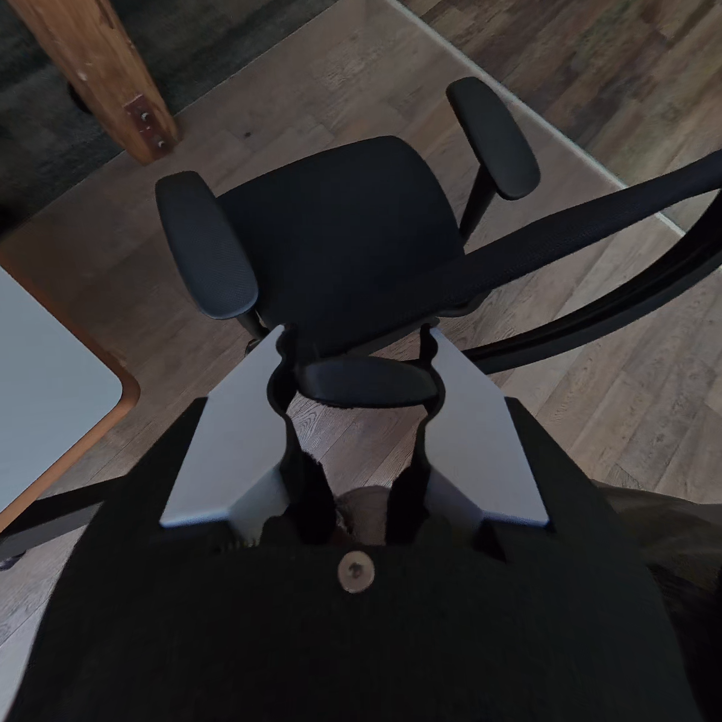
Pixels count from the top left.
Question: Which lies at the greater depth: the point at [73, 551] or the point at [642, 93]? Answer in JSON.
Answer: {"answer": "point at [642, 93]"}

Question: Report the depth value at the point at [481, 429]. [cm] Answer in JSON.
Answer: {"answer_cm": 8.2}

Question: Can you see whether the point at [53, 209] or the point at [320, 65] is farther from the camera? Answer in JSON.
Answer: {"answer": "point at [320, 65]"}

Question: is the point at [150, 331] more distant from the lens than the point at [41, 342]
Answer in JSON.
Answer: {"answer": true}

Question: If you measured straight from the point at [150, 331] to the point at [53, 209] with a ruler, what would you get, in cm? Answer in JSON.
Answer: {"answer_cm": 58.5}

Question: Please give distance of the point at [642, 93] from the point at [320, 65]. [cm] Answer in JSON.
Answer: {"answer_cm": 159.3}

